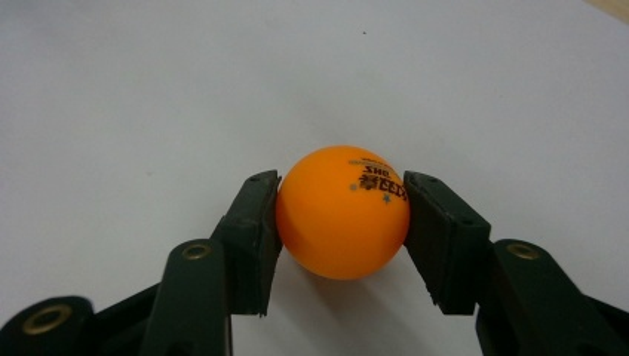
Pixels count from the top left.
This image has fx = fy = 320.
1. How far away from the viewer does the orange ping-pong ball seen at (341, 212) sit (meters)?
0.076 m
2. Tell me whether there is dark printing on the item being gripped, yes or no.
Yes, there is.
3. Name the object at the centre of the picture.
An orange ping-pong ball
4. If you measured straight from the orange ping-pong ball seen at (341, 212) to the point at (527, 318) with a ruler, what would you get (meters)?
0.040 m
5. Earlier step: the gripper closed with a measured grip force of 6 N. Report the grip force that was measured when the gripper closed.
6 N
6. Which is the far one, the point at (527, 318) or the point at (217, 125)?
The point at (217, 125)
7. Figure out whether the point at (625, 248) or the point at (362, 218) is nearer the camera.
The point at (362, 218)
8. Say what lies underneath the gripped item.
A white surface
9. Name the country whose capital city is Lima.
Lima is the capital city of Peru.
